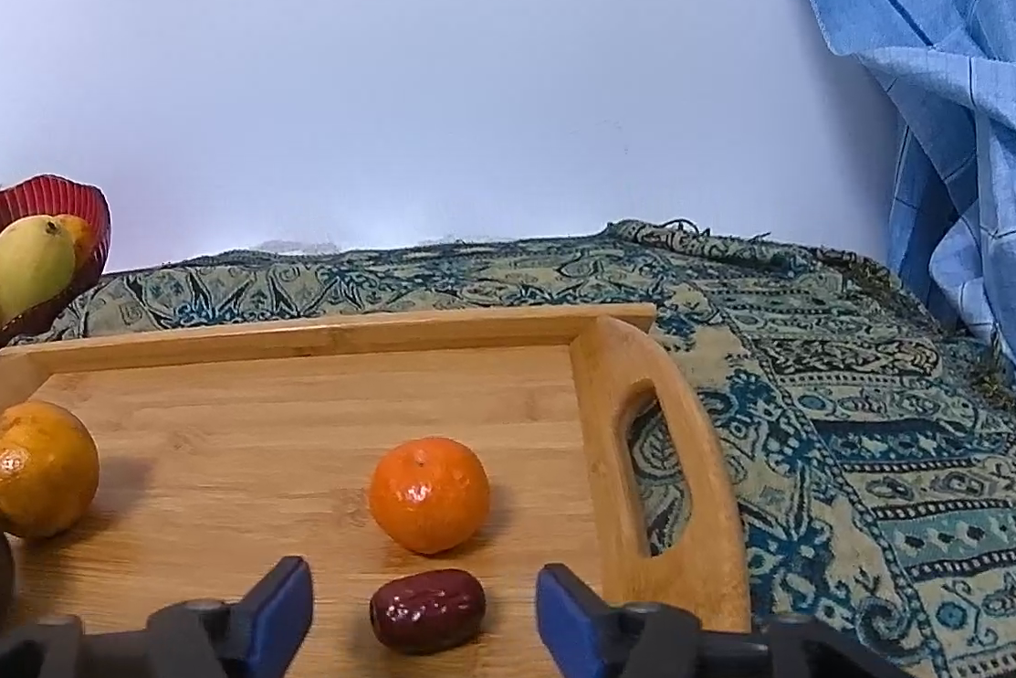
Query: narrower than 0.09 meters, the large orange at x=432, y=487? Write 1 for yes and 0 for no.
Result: 1
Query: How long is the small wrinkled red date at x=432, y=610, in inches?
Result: About 1.2 inches.
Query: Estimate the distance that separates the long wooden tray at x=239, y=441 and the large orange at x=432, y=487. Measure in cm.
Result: About 11.3 centimeters.
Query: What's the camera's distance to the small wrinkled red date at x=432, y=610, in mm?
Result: About 171 millimeters.
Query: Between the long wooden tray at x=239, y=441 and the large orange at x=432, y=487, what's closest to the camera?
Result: The large orange.
